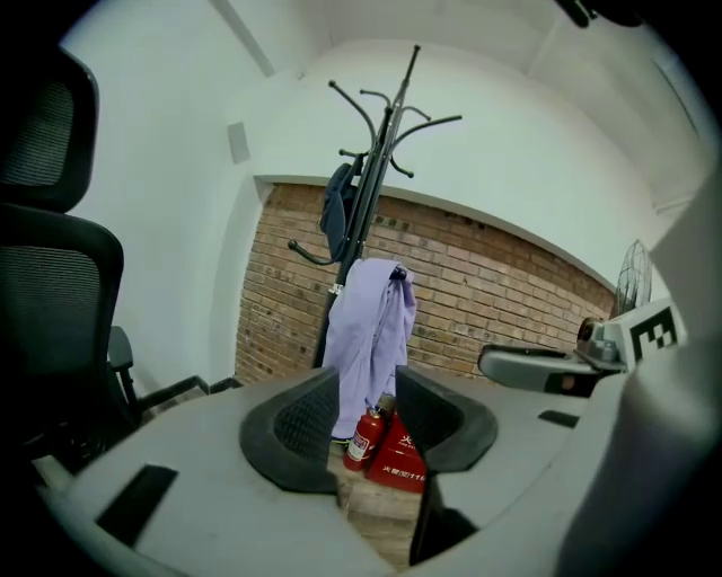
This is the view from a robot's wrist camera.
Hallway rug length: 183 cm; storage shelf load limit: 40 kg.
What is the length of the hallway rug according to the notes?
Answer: 183 cm
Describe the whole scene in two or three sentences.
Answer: A gripper with dark, textured jaws points into a room with white walls and a brick section at the back. A black coat rack stands in the middle, holding a dark cap-like item and a lavender garment, with red fire safety gear on the floor below. Black mesh office chair parts are visible on the left.
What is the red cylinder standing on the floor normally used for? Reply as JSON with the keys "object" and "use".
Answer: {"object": "fire extinguisher", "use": "putting out small fires"}
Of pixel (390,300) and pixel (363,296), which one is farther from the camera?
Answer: pixel (390,300)
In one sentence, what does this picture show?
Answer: It shows a gripper's view of a coat rack with clothing on it in front of a brick and white wall, with an office chair to the left.
